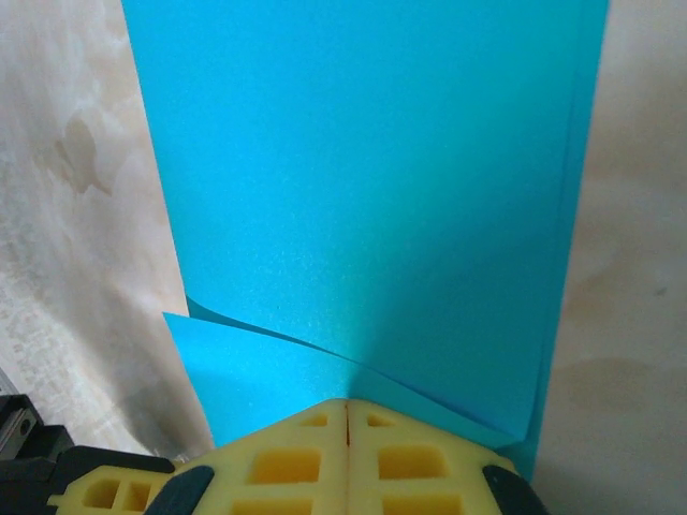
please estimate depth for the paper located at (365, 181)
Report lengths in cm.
7.1
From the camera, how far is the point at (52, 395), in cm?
34.8
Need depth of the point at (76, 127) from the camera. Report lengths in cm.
14.7
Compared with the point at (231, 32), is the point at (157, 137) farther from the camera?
yes
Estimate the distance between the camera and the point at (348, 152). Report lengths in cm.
7.2
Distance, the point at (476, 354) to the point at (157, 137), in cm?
9.7
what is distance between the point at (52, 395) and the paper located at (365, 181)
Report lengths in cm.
39.1
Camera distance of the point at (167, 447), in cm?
18.8
